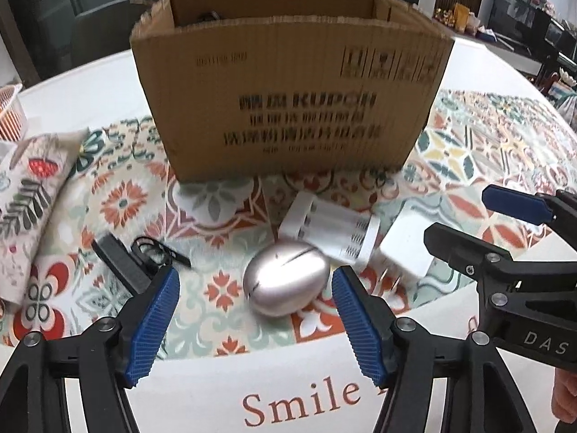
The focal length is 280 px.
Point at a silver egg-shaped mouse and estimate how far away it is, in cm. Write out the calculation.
Location: (286, 277)
Opposite edges: (247, 299), (324, 254)
Size in the image = √((324 − 247)² + (299 − 254)²) = 89 px
Actual size ≈ 6.1 cm
Distance = focal length × actual size ÷ size in the image = 280 × 6.1 ÷ 89 = 19.2 cm
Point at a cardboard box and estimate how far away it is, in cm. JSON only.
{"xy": [295, 92], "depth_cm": 18.0}
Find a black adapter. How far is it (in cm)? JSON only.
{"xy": [120, 259], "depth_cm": 18.7}
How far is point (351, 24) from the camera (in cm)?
13.7
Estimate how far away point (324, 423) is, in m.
0.136
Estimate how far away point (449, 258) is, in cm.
10.9
